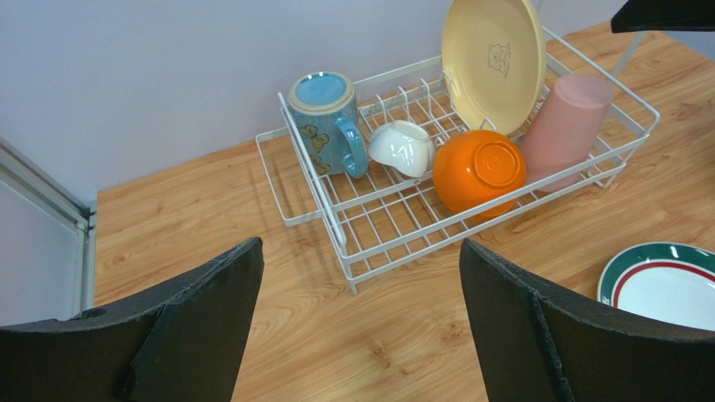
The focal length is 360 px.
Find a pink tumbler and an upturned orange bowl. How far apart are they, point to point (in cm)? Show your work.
Pink tumbler: pixel (566, 125), depth ≈ 40.0 cm
Upturned orange bowl: pixel (478, 171), depth ≈ 40.9 cm
Offset across the image ≈ 10.8 cm
Depth offset = 40.9 - 40.0 = 0.9 cm
Distance = √(offset across the image² + depth offset²) = √(10.8² + 0.9²) = 10.8 cm
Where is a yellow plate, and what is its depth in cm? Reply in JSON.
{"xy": [494, 63], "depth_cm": 48.6}
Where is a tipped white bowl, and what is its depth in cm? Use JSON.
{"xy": [403, 149], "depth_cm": 45.9}
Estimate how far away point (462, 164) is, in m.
0.418
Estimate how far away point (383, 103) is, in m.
0.551
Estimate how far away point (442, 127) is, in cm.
59.6
